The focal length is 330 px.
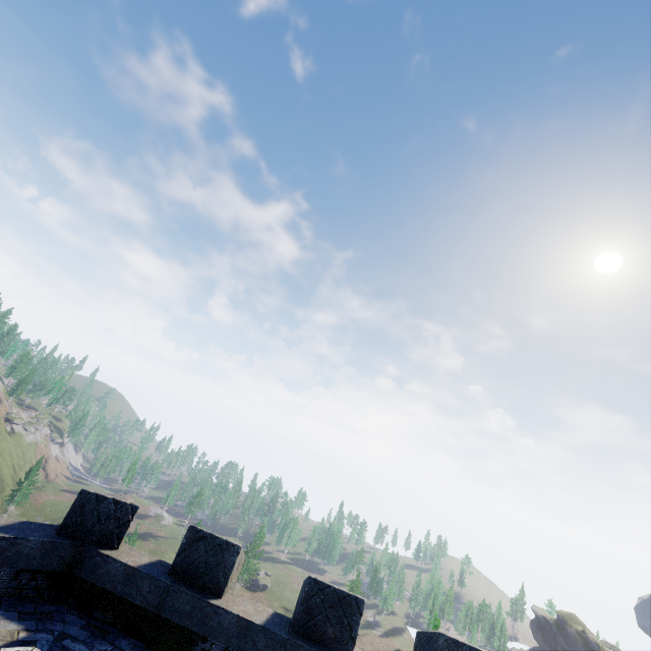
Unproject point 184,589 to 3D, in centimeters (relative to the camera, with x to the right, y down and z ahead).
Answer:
(-302, 566, 698)

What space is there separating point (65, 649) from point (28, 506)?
102 metres

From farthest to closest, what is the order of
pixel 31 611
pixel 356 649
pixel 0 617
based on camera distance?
pixel 356 649 → pixel 31 611 → pixel 0 617

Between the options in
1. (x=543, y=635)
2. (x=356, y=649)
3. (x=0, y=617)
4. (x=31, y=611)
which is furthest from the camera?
(x=543, y=635)

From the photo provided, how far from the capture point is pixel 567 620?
75.2m

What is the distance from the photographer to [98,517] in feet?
24.7

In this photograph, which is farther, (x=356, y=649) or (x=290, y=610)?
(x=290, y=610)

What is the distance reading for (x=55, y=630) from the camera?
608 centimetres

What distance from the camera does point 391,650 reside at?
7512cm

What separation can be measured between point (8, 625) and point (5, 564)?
42.7 inches

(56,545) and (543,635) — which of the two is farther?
(543,635)

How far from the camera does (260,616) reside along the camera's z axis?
7059 mm

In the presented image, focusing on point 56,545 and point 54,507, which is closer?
point 56,545

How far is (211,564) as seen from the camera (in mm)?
7387

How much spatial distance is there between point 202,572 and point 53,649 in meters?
2.58

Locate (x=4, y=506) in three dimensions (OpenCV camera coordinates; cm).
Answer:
(-6427, 3616, 6519)

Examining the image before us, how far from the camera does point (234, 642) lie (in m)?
6.62

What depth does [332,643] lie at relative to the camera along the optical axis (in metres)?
6.87

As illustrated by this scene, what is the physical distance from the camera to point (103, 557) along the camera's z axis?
7.15 m

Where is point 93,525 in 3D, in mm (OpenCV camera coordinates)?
(-5319, 4574, 7449)

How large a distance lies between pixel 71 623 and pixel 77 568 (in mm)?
959

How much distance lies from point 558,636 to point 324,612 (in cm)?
10582

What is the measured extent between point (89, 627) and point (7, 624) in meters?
1.36
